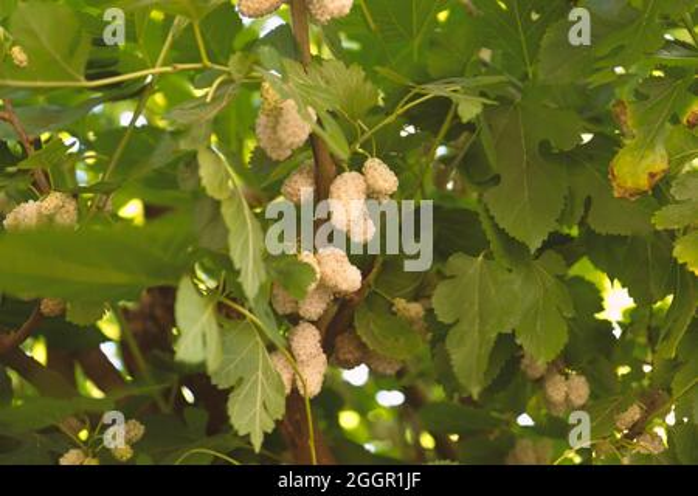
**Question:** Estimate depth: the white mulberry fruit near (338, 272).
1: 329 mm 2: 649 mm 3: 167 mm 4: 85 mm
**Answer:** 2: 649 mm

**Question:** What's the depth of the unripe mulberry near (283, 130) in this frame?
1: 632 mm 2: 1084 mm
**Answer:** 1: 632 mm

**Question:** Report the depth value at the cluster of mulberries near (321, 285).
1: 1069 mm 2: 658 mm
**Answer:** 2: 658 mm

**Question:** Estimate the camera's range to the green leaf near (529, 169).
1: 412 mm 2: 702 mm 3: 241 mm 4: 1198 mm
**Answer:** 2: 702 mm

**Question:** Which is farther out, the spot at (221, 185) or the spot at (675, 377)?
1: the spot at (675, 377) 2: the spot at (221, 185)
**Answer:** 1: the spot at (675, 377)

